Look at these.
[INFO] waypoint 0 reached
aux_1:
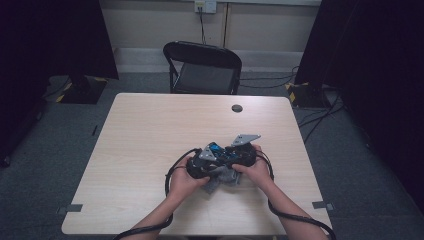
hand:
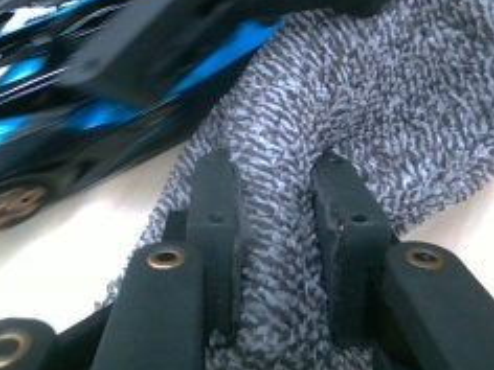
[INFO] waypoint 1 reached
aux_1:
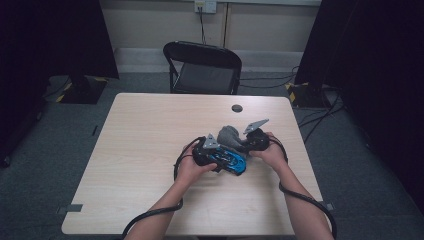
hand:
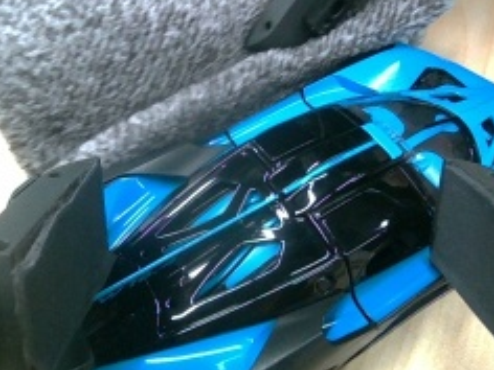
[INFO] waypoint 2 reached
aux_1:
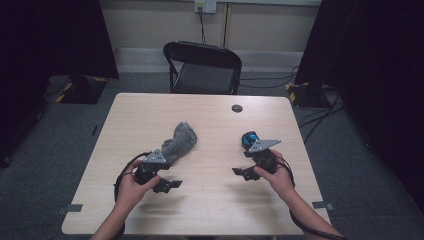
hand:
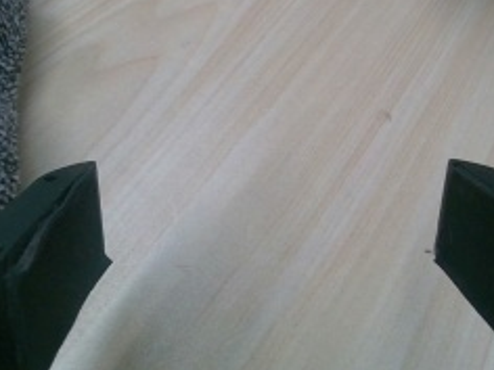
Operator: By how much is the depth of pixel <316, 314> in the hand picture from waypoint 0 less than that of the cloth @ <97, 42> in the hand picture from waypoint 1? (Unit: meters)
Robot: 0.037 m
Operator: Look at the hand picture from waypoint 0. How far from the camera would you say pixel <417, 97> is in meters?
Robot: About 0.094 m
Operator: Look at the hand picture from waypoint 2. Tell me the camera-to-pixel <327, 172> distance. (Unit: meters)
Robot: About 0.167 m
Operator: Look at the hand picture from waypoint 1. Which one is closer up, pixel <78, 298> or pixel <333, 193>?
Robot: Pixel <78, 298>
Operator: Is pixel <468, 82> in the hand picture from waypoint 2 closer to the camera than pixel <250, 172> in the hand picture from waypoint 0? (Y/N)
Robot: N
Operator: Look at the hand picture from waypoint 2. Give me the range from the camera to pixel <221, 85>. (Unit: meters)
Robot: About 0.175 m
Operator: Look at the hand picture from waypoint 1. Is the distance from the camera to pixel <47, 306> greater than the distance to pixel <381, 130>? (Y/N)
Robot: N
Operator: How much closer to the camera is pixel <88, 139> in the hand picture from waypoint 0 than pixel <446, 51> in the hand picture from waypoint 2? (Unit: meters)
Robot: 0.094 m
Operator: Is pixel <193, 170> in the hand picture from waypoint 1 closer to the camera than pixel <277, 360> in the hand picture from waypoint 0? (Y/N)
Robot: N
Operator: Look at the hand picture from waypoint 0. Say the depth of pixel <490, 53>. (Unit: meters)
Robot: About 0.090 m
